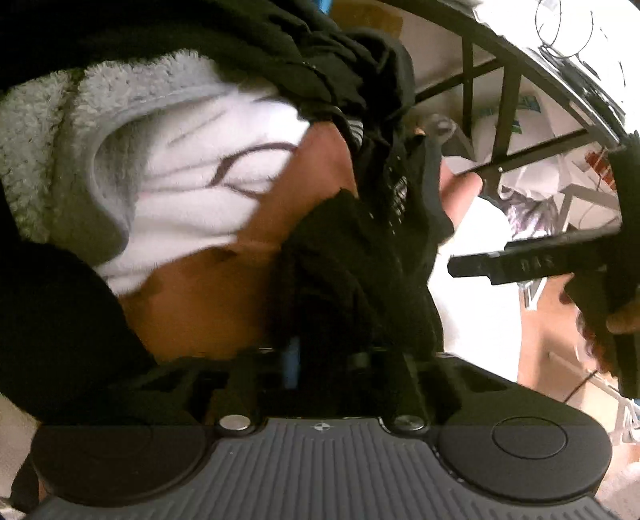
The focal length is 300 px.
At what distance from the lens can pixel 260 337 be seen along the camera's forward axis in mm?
140

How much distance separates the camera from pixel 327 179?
18.8 centimetres

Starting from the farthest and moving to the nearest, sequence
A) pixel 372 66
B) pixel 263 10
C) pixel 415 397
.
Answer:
pixel 372 66 → pixel 263 10 → pixel 415 397

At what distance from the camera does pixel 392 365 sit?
86 millimetres

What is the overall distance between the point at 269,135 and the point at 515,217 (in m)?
0.873

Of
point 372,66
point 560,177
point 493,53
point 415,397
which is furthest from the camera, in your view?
point 560,177

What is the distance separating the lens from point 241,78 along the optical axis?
0.141 meters

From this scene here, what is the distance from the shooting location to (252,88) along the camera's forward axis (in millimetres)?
156

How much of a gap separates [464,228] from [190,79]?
34.1 centimetres

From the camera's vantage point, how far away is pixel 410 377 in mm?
79

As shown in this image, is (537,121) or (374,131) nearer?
(374,131)

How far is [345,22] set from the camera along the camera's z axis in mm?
641

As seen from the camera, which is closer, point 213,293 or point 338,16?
point 213,293

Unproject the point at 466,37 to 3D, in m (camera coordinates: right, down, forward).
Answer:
(0.192, -0.299, 0.271)

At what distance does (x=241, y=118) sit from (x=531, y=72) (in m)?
0.407

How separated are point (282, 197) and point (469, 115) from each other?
0.903m

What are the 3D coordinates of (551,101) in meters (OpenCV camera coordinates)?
(0.793, -0.558, 0.672)

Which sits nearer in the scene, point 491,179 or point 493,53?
point 493,53

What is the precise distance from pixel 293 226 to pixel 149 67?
11.1 centimetres

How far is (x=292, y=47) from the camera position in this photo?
0.464 ft

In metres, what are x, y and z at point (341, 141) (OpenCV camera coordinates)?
(0.016, -0.092, 0.211)

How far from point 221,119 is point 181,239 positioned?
70 mm

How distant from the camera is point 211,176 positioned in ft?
0.489
